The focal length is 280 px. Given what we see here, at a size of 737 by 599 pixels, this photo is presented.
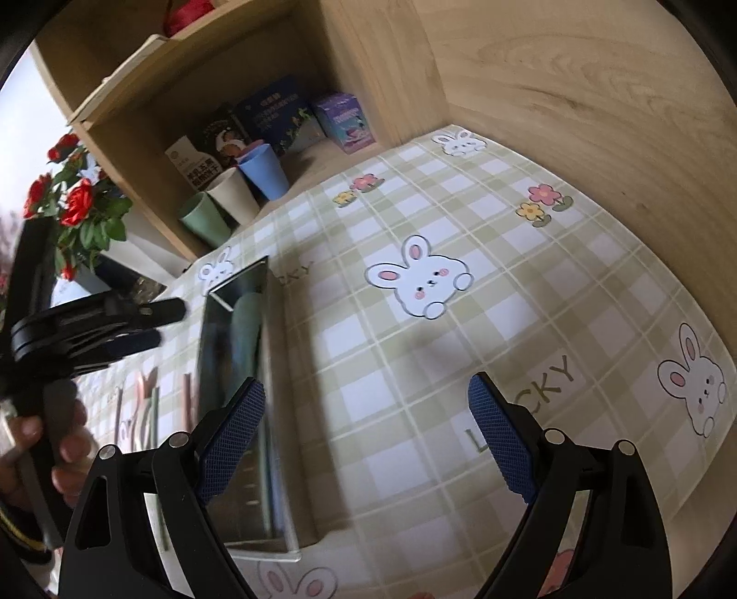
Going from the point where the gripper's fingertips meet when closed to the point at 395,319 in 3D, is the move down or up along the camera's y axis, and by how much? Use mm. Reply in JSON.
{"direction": "up", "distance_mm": 25}

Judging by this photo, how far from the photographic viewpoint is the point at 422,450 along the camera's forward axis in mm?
176

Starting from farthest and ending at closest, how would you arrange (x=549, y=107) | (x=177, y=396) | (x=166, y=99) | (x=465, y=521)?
(x=166, y=99) → (x=177, y=396) → (x=549, y=107) → (x=465, y=521)

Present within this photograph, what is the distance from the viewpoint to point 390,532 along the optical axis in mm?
148

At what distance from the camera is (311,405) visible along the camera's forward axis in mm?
226

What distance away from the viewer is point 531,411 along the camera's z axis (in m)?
0.161

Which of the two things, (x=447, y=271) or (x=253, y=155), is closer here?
(x=447, y=271)

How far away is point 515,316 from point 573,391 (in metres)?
0.077

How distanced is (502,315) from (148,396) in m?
0.452

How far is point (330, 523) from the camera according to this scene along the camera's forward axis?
0.536ft

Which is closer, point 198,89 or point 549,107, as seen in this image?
point 549,107

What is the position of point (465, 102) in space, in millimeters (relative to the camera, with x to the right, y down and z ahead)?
(165, -333, 354)

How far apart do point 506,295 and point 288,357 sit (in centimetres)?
20.4

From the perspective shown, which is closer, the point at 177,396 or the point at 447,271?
the point at 447,271

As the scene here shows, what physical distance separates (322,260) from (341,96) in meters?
0.405

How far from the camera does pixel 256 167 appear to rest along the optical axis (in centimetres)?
45.5

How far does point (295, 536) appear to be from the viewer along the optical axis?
13.2 centimetres

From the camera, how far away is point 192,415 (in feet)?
0.870

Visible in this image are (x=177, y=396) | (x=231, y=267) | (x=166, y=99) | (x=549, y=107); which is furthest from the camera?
(x=166, y=99)

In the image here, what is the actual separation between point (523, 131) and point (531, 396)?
0.330 metres

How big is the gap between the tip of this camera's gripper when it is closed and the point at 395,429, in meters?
0.084

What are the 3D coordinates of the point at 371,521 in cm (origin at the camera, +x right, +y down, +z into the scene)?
(0.6, 14.9, 15.6)

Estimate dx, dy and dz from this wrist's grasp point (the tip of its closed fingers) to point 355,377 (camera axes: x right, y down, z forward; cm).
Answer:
(-0.8, 2.1, 9.8)

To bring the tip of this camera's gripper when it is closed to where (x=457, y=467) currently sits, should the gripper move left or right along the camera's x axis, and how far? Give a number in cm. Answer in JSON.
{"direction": "right", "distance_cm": 6.1}

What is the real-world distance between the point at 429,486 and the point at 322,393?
11.5 cm

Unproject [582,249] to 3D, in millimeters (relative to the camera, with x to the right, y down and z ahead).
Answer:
(207, -54, 207)

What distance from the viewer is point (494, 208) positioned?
0.274 metres
